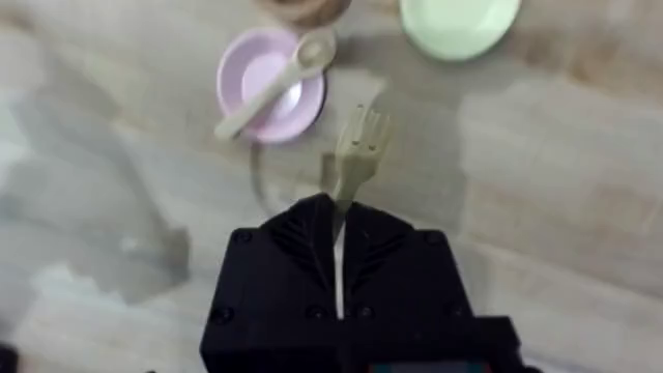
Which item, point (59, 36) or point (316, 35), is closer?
point (316, 35)

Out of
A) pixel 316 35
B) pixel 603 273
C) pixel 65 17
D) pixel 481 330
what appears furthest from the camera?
pixel 603 273

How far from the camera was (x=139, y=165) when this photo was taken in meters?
0.31

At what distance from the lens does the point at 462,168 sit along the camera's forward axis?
0.976 feet

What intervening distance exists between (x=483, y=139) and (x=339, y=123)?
0.365ft

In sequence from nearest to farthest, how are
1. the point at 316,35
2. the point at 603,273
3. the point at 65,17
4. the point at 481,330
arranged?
the point at 481,330 → the point at 316,35 → the point at 65,17 → the point at 603,273

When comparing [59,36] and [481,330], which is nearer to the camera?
[481,330]

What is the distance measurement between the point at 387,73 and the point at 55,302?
36.0cm

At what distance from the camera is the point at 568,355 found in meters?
0.34

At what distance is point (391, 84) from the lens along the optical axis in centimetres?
28.4

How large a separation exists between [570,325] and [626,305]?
48mm

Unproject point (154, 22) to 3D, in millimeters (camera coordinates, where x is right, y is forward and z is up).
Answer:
(-135, 281, 118)

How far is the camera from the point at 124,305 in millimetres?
345

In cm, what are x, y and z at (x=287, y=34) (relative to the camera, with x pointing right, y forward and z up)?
(-3.4, 26.8, 10.4)

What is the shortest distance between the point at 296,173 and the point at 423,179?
0.332ft

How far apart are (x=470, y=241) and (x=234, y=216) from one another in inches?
7.78

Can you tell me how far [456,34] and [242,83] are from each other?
0.16 metres

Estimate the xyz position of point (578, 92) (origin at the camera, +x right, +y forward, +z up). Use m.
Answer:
(0.178, 0.278, 0.065)

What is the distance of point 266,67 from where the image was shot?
0.28 m

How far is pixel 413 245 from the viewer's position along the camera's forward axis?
0.499 feet

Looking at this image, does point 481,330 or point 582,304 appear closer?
point 481,330

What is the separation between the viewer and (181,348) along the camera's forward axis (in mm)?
353

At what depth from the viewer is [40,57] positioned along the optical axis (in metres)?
0.29
